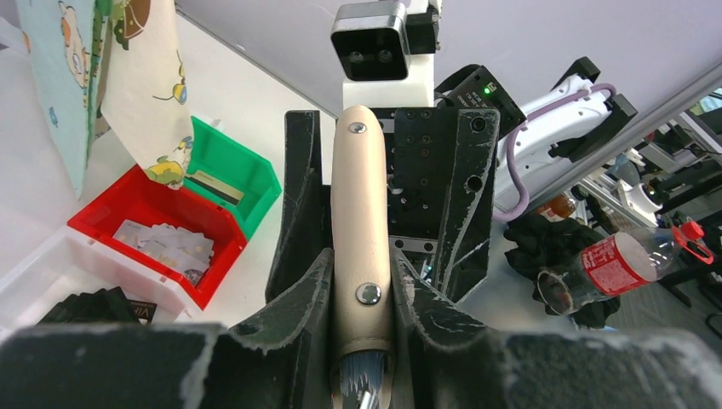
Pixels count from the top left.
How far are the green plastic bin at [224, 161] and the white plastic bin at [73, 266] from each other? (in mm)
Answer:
251 mm
